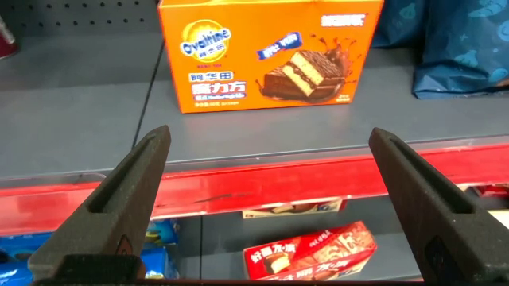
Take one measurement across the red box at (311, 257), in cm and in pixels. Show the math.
Actual size ≈ 24.7 cm
Opposite edges: (248, 273), (374, 243)
Size in the image = √((374 - 248)² + (273 - 243)²) = 130 px
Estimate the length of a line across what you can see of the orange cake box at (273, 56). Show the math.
Actual size ≈ 18.1 cm
Opposite edges: (169, 56), (365, 56)
Size in the image = 365 - 169 = 196 px
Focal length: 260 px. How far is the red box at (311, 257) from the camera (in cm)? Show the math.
Distance = focal length · actual size / size in the image = 260 · 24.7 / 130 = 49.4 cm
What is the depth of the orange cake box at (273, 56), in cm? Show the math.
Distance = focal length · actual size / size in the image = 260 · 18.1 / 196 = 24.0 cm
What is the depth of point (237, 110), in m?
0.270
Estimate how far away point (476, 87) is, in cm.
27.6
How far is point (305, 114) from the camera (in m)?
0.268
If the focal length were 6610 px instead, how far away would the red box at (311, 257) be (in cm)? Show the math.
Distance = focal length · actual size / size in the image = 6610 · 24.7 / 130 = 1255.9 cm
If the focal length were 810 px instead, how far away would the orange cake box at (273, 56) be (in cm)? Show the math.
Distance = focal length · actual size / size in the image = 810 · 18.1 / 196 = 74.8 cm
